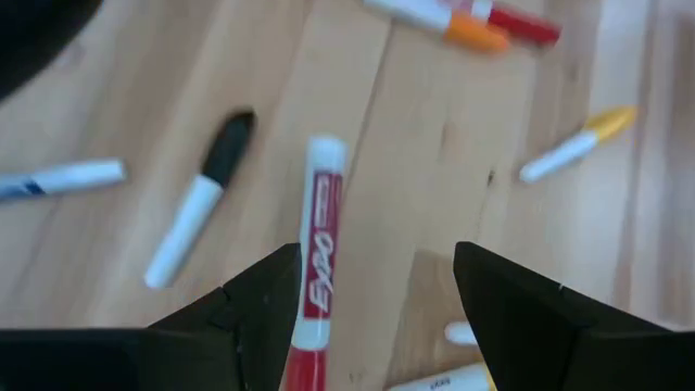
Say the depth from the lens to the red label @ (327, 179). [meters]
About 0.158 meters.
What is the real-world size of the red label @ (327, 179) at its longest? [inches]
2.5 inches, roughly.
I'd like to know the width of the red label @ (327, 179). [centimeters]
roughly 1.2 centimeters
